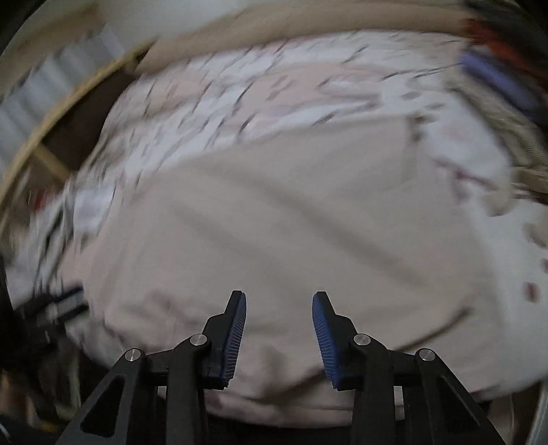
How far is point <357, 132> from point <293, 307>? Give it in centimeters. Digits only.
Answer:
22.4
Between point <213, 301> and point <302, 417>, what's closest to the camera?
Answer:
point <302, 417>
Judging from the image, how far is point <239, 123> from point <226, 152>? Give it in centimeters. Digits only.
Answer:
7.9
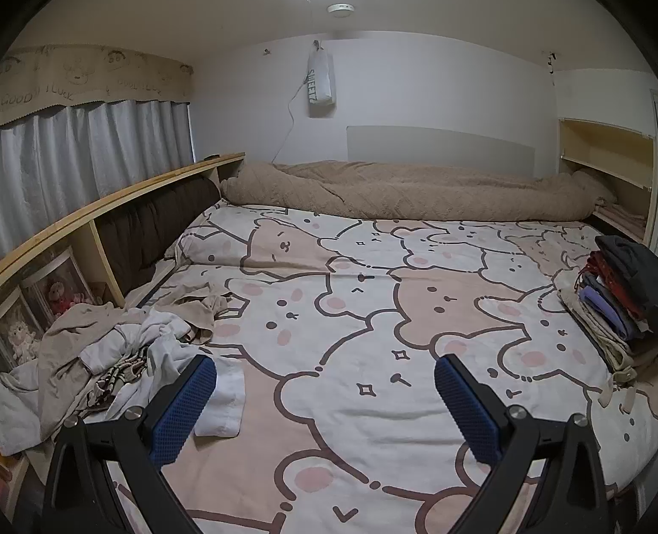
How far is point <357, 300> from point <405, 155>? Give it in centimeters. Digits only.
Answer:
96.1
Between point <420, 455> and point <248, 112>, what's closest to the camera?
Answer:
point <420, 455>
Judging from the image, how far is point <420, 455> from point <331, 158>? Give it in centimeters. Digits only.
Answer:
131.0
